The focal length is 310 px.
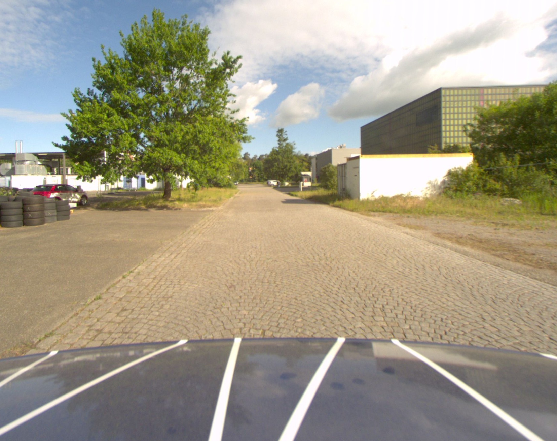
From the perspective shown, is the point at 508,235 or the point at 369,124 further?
the point at 369,124

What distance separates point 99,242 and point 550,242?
11.0m

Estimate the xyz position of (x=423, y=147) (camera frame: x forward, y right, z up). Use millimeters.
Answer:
(35715, 15713, 8245)

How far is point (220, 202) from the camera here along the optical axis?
20.6 m

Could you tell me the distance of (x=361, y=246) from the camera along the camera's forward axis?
7.73 meters

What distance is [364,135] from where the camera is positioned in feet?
174

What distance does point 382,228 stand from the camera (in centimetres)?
1016

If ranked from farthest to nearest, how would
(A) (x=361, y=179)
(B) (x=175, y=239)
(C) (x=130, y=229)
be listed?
1. (A) (x=361, y=179)
2. (C) (x=130, y=229)
3. (B) (x=175, y=239)

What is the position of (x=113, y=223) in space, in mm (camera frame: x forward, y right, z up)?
(11427, -6603, -131)

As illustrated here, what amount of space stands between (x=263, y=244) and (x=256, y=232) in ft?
5.28

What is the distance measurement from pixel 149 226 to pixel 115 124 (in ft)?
21.5

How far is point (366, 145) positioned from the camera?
171 feet

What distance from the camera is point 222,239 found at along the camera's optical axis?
347 inches

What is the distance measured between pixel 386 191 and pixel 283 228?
9.60 meters

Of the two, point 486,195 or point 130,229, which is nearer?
point 130,229

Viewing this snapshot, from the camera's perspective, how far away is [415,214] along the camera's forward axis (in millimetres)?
13254

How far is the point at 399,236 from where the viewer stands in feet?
29.3

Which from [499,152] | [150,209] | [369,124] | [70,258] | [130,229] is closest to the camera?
[70,258]

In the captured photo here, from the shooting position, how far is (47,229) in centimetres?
974

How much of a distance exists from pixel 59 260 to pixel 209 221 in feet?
23.7

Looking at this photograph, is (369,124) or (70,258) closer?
(70,258)

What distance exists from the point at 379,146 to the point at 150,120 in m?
38.7

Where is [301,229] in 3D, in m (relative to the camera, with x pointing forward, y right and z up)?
(10.07, 0.63, -0.26)
